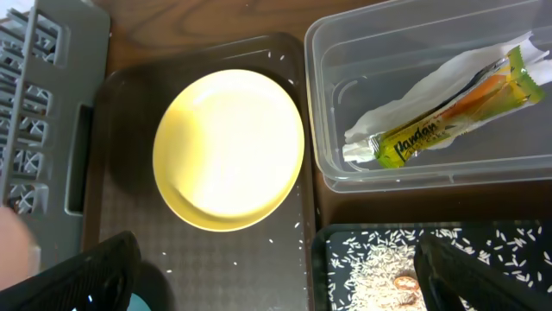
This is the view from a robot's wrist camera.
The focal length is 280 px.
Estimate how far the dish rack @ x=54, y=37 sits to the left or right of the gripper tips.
About 28.9 cm to the left, I think.
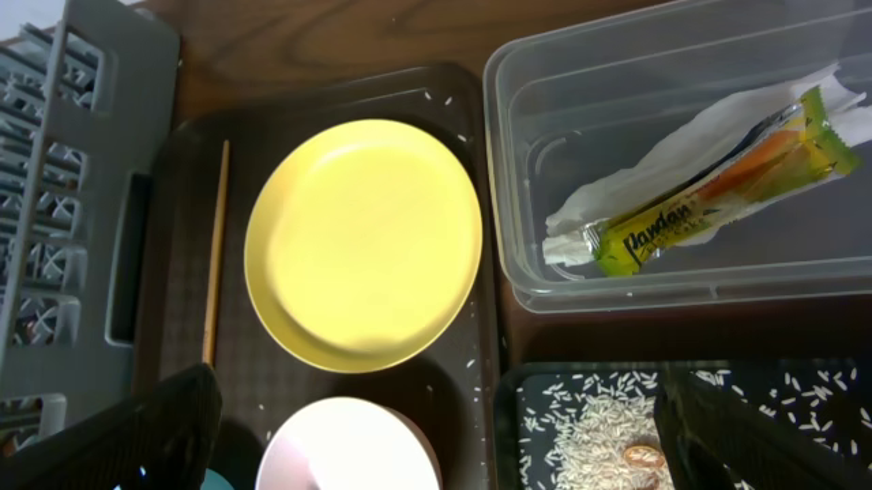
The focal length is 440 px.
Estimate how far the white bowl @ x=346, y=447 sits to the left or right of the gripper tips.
About 6.0 cm to the left, I think.
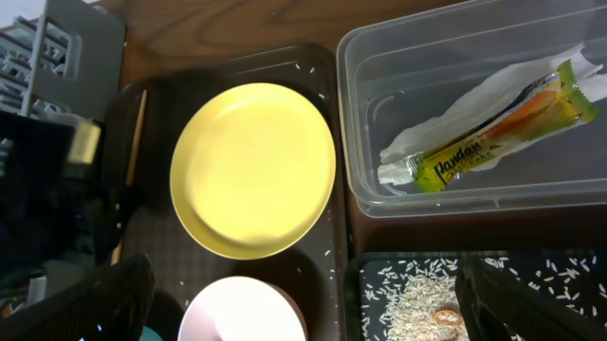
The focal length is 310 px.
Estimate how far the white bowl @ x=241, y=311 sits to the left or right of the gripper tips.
About 6.0 cm to the left, I think.
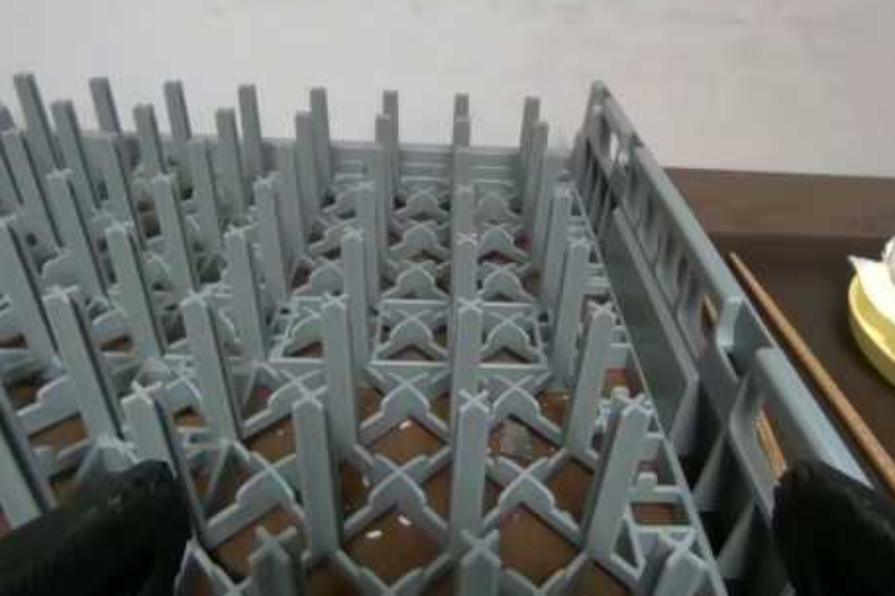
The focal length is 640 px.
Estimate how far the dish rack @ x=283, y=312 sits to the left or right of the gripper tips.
About 11.0 cm to the left, I think.
